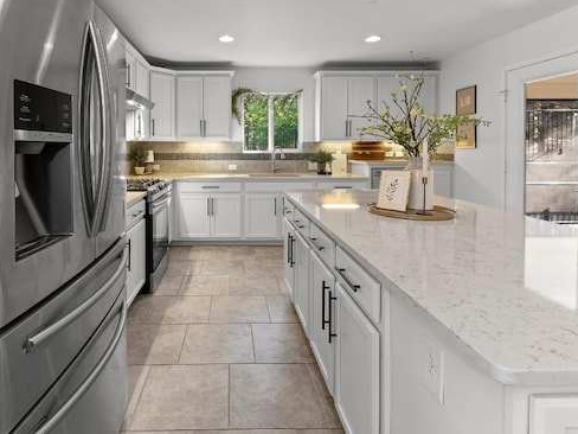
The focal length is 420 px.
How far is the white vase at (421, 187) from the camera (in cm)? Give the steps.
Edges: (419, 156), (420, 211)
True span ≈ 27.5 cm
Span in the image = √((420 - 419)² + (211 - 156)²) = 55 px
Depth = focal length × true span / span in the image = 420 × 27.5 / 55 = 210.0 cm
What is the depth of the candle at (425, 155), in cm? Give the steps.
Edges: (425, 137), (425, 177)
True span ≈ 19.0 cm
Span in the image = 177 - 137 = 40 px
Depth = focal length × true span / span in the image = 420 × 19.0 / 40 = 199.5 cm
